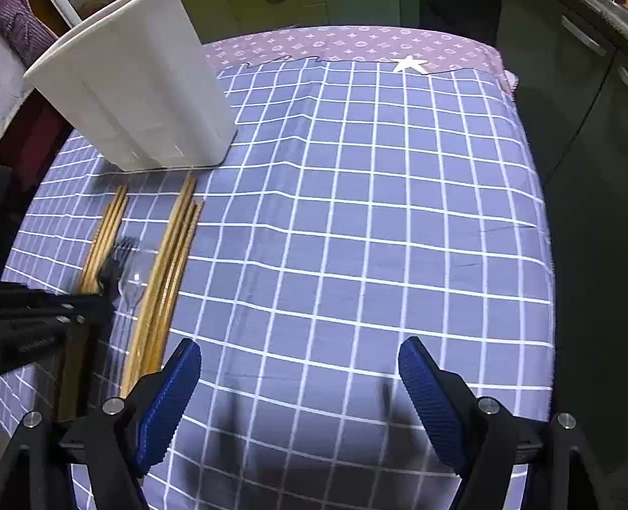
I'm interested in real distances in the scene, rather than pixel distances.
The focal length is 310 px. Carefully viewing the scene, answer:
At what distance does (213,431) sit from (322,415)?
6.9cm

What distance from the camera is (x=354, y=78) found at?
26.5 centimetres

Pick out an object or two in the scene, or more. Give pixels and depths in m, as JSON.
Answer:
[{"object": "holder", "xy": [133, 81], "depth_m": 0.152}, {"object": "purple patterned cloth", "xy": [348, 44], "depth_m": 0.297}]

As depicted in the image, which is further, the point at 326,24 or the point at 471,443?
the point at 326,24

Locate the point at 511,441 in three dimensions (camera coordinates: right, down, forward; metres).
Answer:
(0.054, 0.049, 0.058)

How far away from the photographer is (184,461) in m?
0.153

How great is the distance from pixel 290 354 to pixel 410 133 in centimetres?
18.8

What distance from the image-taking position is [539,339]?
15.0 centimetres

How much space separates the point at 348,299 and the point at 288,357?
4.9cm

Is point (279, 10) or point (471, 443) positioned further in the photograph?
point (279, 10)

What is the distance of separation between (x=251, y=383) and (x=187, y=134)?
0.181 meters

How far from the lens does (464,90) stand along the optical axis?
0.241 metres

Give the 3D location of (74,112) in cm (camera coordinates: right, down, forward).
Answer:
(-19.6, -12.2, 17.7)

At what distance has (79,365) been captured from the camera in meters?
0.189

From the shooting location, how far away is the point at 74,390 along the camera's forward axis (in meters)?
0.180

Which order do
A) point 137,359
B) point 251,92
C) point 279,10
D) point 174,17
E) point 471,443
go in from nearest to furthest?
point 471,443
point 174,17
point 137,359
point 251,92
point 279,10

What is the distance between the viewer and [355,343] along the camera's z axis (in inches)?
6.71

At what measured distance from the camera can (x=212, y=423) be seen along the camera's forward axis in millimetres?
162
